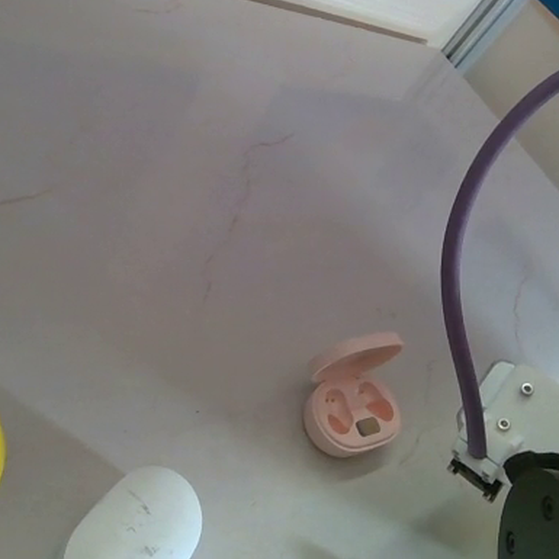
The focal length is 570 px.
<question>How far apart sideways are the gripper tips and the pink charging case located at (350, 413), and in what direction? Report lengths in m.</question>
<answer>It comes to 0.038 meters right.</answer>
<question>0.36 meters forward along the gripper axis — would that still leave it short of the pink charging case?</question>
<answer>No</answer>
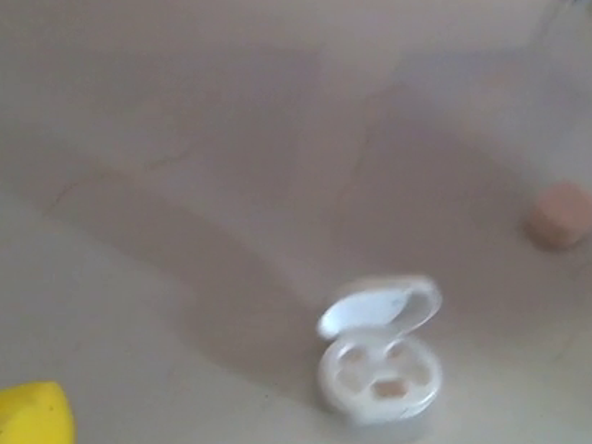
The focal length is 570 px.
<question>How far apart sideways are the gripper tips and the white charging case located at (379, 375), and in what direction? Report lengths in m.</question>
<answer>It comes to 0.014 meters right.</answer>
<question>0.3 meters forward along the gripper axis — would that still leave it short of the white charging case?</question>
<answer>No</answer>
